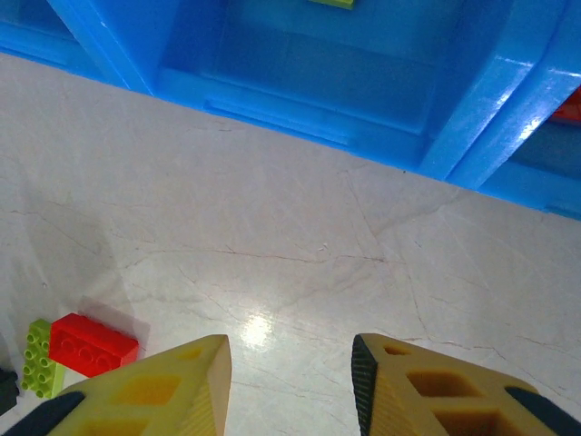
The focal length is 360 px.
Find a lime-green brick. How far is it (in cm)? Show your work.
Location: (43, 376)
Endpoints: (40, 397), (49, 322)
Size in the image = sqrt((49 - 40)^2 + (397 - 322)^2) = 76 px
Real size: about 6.6 cm
Depth = focal length * real size / size in the image = 360 * 6.6 / 76 = 31.3 cm
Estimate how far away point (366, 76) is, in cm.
19.4
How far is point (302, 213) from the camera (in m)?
0.223
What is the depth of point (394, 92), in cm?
19.2
